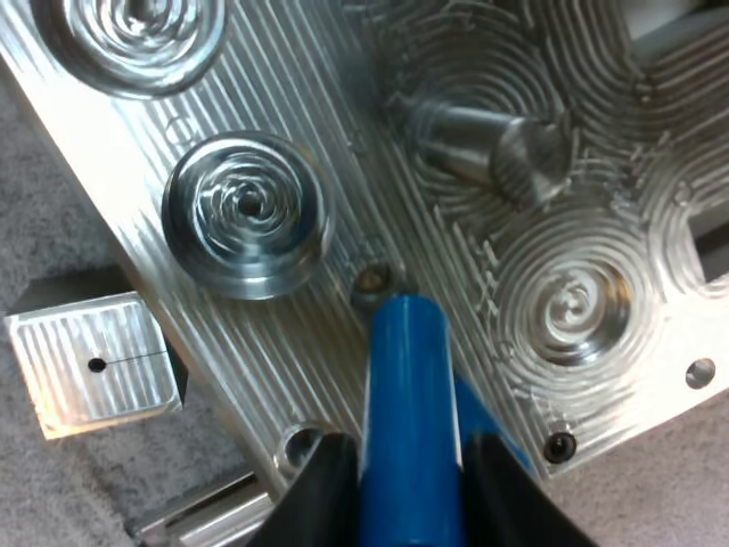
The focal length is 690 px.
Taking depth into account, what's the distance between pixel 47,215 and the empty pocket at 571,307? In cm, please. Tell me briefly. -> It comes to 15.7 cm.
Taking depth into account, what's the distance between the blue cylinder at 403,399 and the steel post at 489,143? In cm, please. Tell me briefly. -> It comes to 5.4 cm.
Taking depth into account, what's the distance between pixel 414,194 and pixel 234,247? In cm, please. Tell me briefly. -> It comes to 4.6 cm.
Taking depth into account, what's the distance between pixel 347,221 and pixel 706,347? In cm, please. Tell me briefly. -> It comes to 11.3 cm.
Taking depth into account, what's the distance between pixel 383,222 and pixel 477,84? In cm, please. Tell me briefly. -> It comes to 4.0 cm.
Tell me how far into the scene the blue cylinder at 403,399 sits, measured from the camera. In cm, please. Tell me briefly. -> Maybe 11.0 cm.
